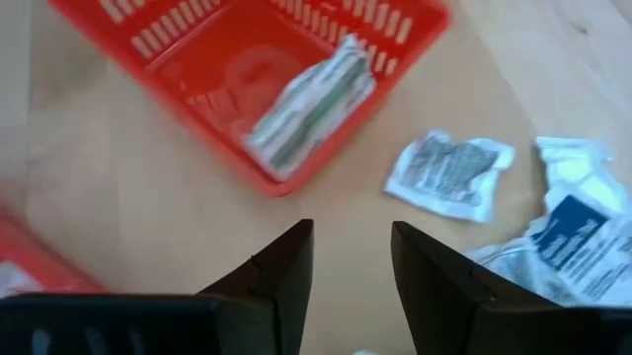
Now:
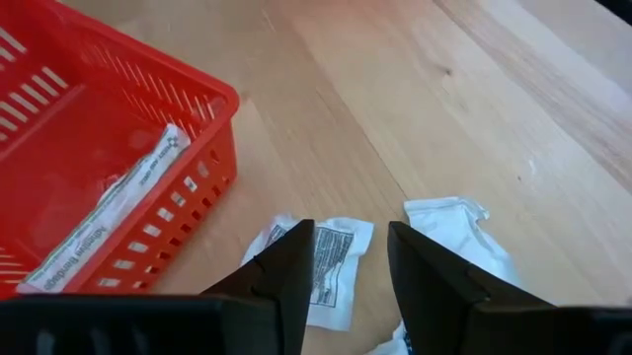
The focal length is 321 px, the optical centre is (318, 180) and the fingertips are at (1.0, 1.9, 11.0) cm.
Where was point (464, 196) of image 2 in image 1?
[591, 140]
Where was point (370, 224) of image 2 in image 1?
[511, 148]
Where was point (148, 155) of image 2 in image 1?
[330, 59]
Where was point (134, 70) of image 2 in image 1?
out of view
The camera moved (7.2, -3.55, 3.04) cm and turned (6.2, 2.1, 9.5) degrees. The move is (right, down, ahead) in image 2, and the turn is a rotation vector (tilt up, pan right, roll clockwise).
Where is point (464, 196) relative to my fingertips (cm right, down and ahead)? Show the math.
Same point in image 1: (591, 140)
Lens distortion: small
Corrected for the turn = (591, 140) rotated by (-6.2, -2.1, -9.5) degrees = (561, 134)
Disparity in x = 561 - 464 = 97 px
Pixels from centre = 561 - 318 = 243 px
Depth = (focal length * move right - pixels from centre * move ahead) / disparity = (321 * 7.2 - 243 * 3.04) / 97 = (2311.2 - 738.72) / 97 = 1572.48 / 97 = 16.2 cm
Right of the camera = (x - centre x) * depth / focal length = (464 - 318) * 16.2 / 321 = 7.4 cm
Down from the camera = (y - centre y) * depth / focal length = (196 - 180) * 16.2 / 321 = 0.8 cm
From the fingertips = (right, down, depth) - fingertips = (7.4, 0.8, 16.2) - (1.0, 1.9, 11.0) = (6.4, -1.1, 5.2) cm
Would the fingertips close on that exact spot? no
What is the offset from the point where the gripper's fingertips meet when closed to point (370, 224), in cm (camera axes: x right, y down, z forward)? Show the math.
Same point in image 1: (511, 148)
Lens distortion: small
Corrected for the turn = (511, 148) rotated by (-6.2, -2.1, -9.5) degrees = (489, 154)
Disparity in x = 489 - 370 = 119 px
Pixels from centre = 489 - 318 = 171 px
Depth = (focal length * move right - pixels from centre * move ahead) / disparity = (321 * 7.2 - 171 * 3.04) / 119 = (2311.2 - 519.84) / 119 = 1791.36 / 119 = 15.1 cm
Right of the camera = (x - centre x) * depth / focal length = (370 - 318) * 15.1 / 321 = 2.4 cm
Down from the camera = (y - centre y) * depth / focal length = (224 - 180) * 15.1 / 321 = 2.1 cm
From the fingertips = (right, down, depth) - fingertips = (2.4, 2.1, 15.1) - (1.0, 1.9, 11.0) = (1.4, 0.2, 4.1) cm
Would the fingertips close on that exact spot? no
